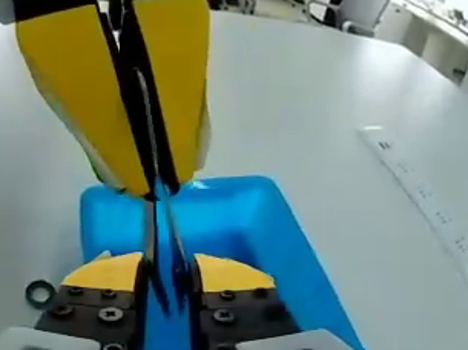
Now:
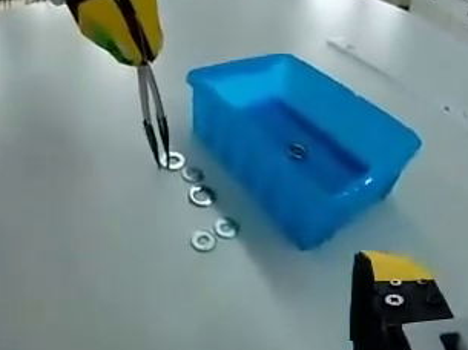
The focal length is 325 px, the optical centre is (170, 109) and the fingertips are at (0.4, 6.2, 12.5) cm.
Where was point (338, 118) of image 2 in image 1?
[292, 284]
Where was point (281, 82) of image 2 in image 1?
[252, 212]
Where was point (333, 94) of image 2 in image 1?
[297, 251]
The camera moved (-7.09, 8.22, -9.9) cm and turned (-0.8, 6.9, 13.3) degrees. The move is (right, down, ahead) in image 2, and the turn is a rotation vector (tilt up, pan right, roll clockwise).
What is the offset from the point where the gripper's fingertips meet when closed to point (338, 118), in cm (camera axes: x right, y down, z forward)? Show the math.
In image 1: (292, 284)
Lens distortion: too large to triangulate
Estimated depth ≈ 26.2 cm
Right of the camera ≈ 15.0 cm
Down from the camera ≈ 0.8 cm
From the fingertips = (right, down, depth) − fingertips = (15.0, 0.8, 26.2) − (0.4, 6.2, 12.5) = (14.6, -5.4, 13.7) cm
Between the fingers? no
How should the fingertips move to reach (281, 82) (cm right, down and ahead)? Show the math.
In image 1: (252, 212)
Lens distortion: small
With the camera's turn undone = (252, 212) rotated by (0.8, -6.9, -13.3) degrees = (232, 188)
Shift in y = 188 − 82 = 106 px
Pixels from centre = 188 − 109 = 79 px
Depth = (focal length × move down − pixels from centre × move ahead) ÷ shift = (325 × 8.22 − 79 × (-9.9)) ÷ 106 = (2671.5 − (-782.1)) ÷ 106 = 3453.6 ÷ 106 = 32.6 cm
Right of the camera ≈ 11.6 cm
Down from the camera ≈ -2.9 cm
From the fingertips = (right, down, depth) − fingertips = (11.6, -2.9, 32.6) − (0.4, 6.2, 12.5) = (11.2, -9.1, 20.1) cm
Between the fingers? no
